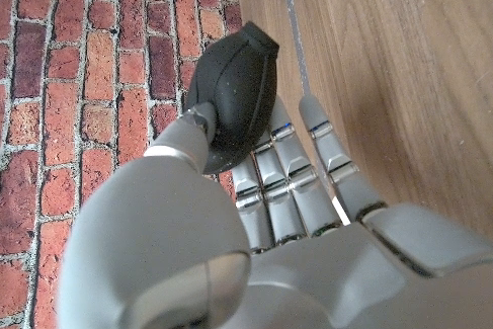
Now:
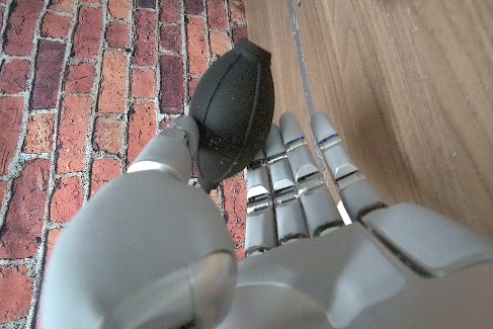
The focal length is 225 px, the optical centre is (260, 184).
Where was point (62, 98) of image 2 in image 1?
[45, 85]
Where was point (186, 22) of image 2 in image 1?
[175, 0]
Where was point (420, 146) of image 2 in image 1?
[424, 133]
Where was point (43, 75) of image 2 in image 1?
[23, 60]
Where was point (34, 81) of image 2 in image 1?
[15, 67]
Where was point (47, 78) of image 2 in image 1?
[28, 64]
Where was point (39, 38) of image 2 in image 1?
[17, 20]
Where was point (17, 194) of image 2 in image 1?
[5, 188]
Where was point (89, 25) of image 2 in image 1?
[70, 5]
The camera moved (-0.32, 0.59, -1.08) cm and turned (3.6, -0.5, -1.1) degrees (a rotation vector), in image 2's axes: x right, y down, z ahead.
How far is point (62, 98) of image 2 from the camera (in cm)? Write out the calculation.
In image 1: (45, 85)
Lens distortion: small, but non-square pixels can throw off triangulation
Depth by eye ≈ 50.9 cm
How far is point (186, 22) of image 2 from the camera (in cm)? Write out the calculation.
In image 1: (175, 0)
Lens distortion: small, but non-square pixels can throw off triangulation
Depth by eye ≈ 66.9 cm
